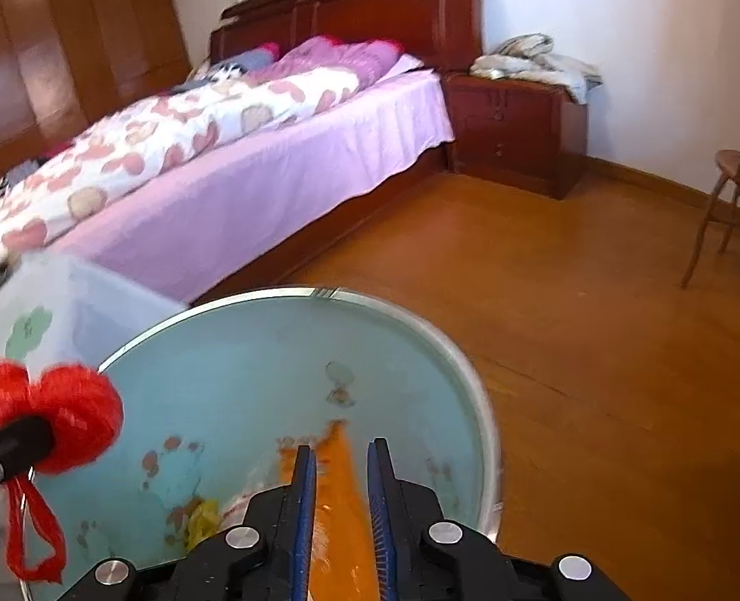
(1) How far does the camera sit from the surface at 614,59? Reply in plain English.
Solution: Somewhere near 4.5 feet.
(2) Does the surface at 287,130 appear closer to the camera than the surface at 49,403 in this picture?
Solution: No.
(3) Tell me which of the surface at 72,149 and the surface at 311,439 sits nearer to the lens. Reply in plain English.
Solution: The closer one is the surface at 311,439.
